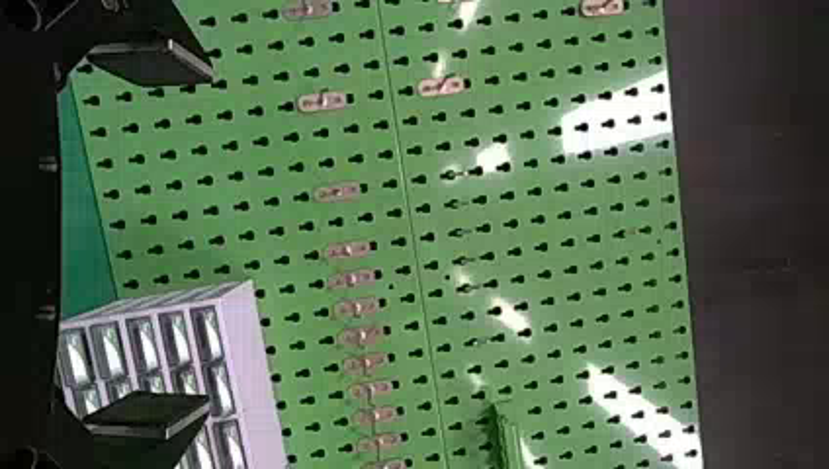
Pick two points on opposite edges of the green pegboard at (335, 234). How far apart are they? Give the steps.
True size ≈ 99.3 cm
Edge pixels: (106, 234), (679, 234)
Size in pixels = 679 − 106 = 573 px
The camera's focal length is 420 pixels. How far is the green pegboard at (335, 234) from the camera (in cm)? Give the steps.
Depth = focal length × true size / size in pixels = 420 × 99.3 / 573 = 72.8 cm
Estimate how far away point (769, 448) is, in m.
1.94
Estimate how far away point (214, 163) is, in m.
0.69
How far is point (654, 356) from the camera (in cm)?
78.9
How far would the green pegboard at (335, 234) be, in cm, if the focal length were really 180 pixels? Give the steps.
Depth = focal length × true size / size in pixels = 180 × 99.3 / 573 = 31.2 cm
